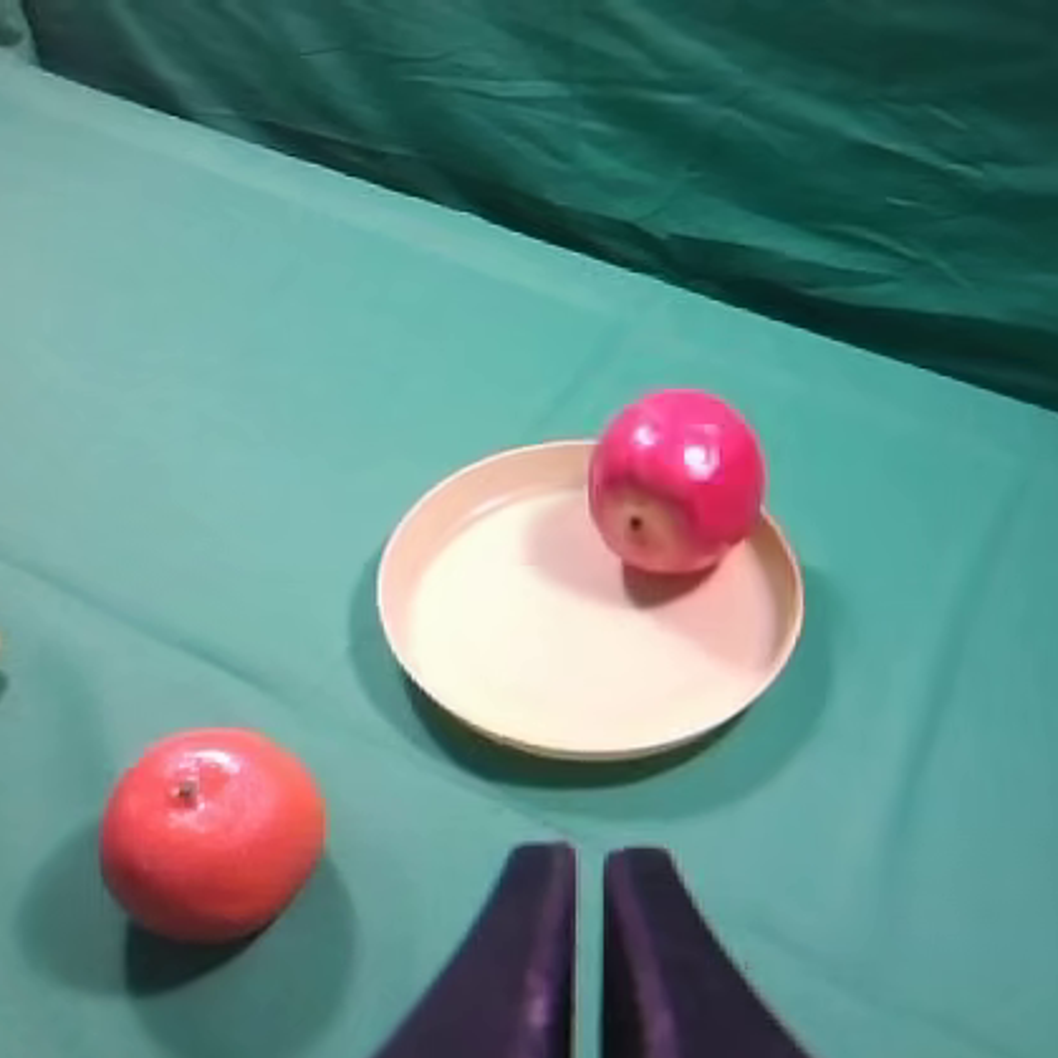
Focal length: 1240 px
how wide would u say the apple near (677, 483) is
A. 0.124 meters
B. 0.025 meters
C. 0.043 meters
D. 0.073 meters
D
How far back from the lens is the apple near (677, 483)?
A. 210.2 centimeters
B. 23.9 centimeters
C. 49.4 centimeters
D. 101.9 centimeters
C
